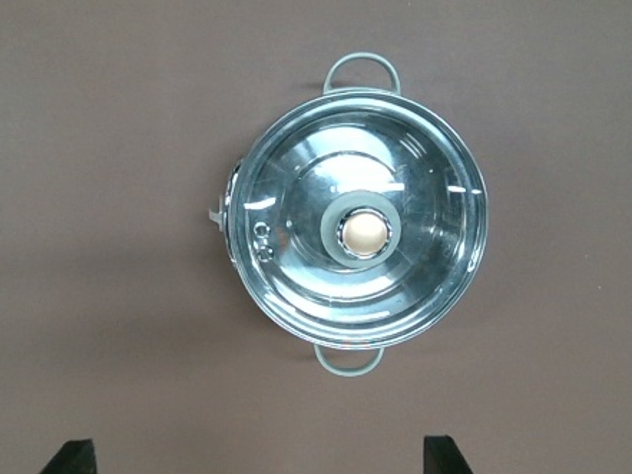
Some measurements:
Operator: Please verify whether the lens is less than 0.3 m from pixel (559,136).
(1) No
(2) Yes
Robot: 1
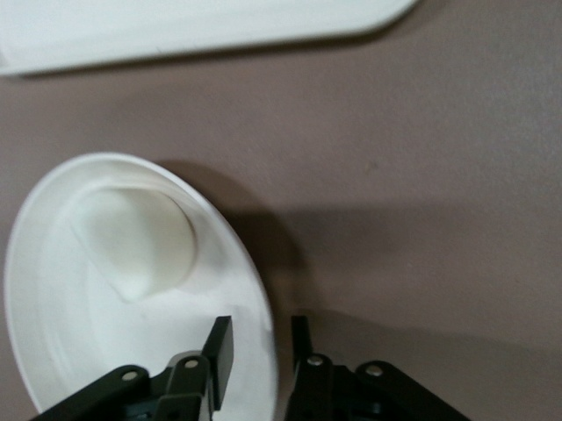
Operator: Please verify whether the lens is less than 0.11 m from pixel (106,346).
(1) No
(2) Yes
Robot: 1
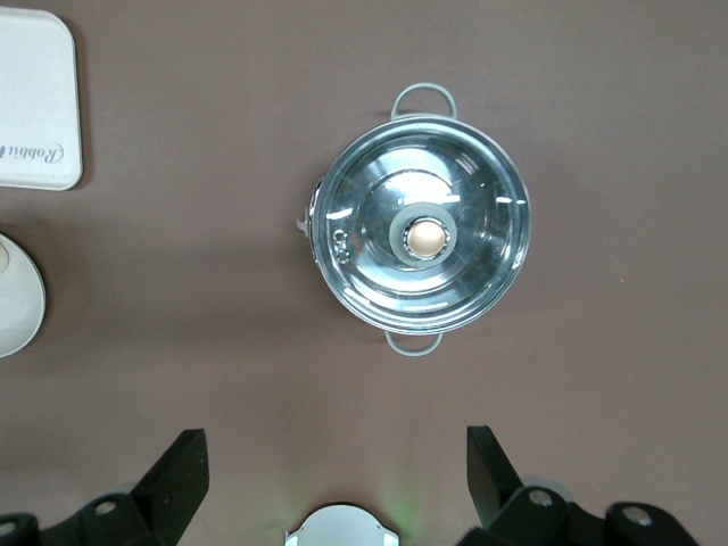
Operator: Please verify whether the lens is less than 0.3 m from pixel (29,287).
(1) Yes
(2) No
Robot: 2
